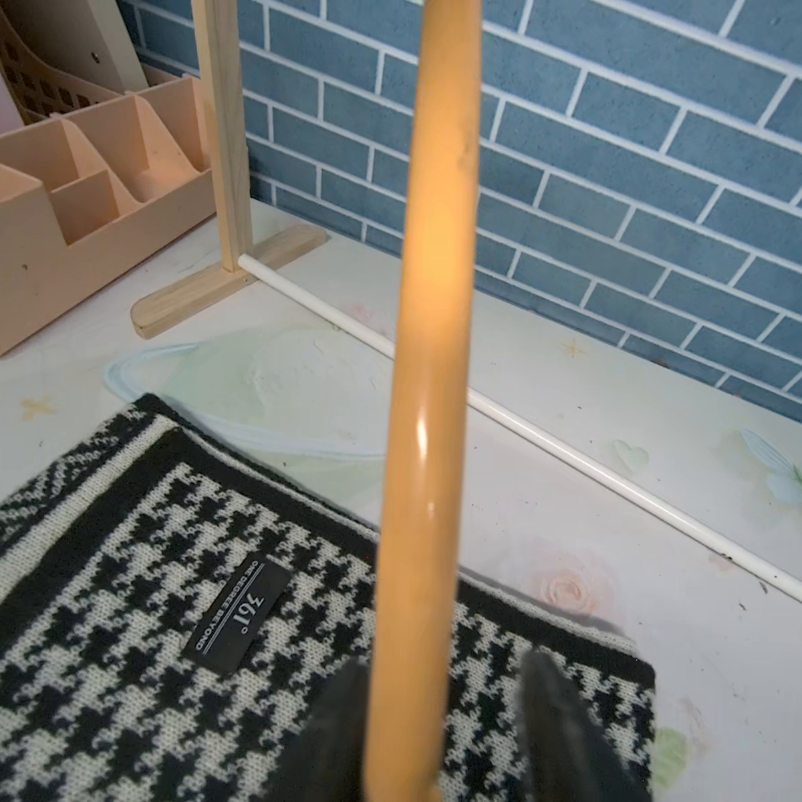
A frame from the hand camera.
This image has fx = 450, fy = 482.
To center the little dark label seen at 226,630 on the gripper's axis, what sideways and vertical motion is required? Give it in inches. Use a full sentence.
Move the gripper 4.3 in to the left and 4.2 in down.
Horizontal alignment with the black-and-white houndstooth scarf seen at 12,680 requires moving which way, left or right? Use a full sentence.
Horizontally, the black-and-white houndstooth scarf seen at 12,680 is offset from the gripper to the left.
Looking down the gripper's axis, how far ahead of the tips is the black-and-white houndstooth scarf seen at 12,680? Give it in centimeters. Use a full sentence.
Ignoring sideways offset, the black-and-white houndstooth scarf seen at 12,680 is ahead of the fingertips along the gripper's axis by 6.7 cm.
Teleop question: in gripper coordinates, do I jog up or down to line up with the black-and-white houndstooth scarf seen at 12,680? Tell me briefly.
Shift down.
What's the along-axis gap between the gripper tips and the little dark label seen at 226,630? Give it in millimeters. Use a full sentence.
The approach depth from the fingertips to the little dark label seen at 226,630 is about 97 mm.
